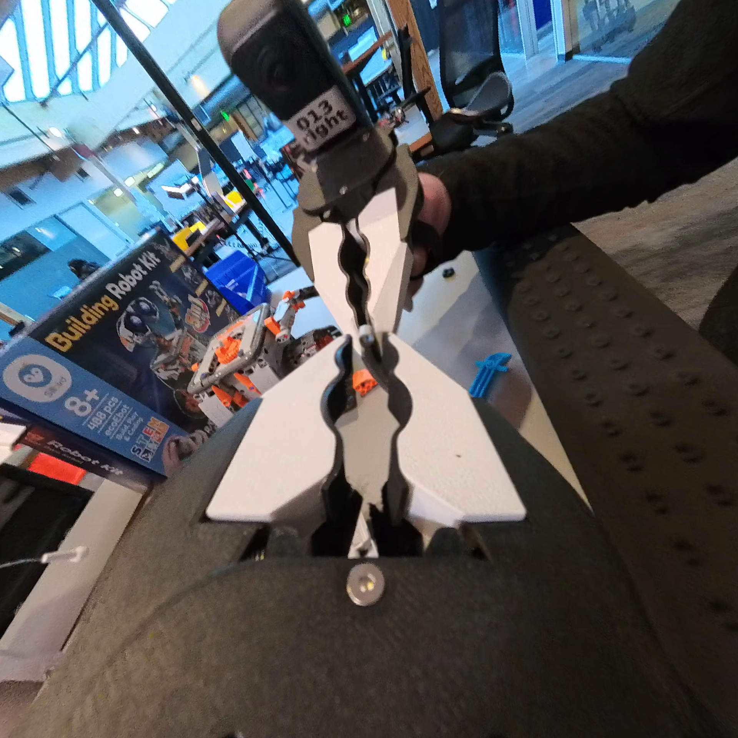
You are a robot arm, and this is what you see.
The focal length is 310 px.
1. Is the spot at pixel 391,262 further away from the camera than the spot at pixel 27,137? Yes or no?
no
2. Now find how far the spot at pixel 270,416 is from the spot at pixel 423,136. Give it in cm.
166.0cm
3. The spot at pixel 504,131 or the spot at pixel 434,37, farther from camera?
the spot at pixel 434,37
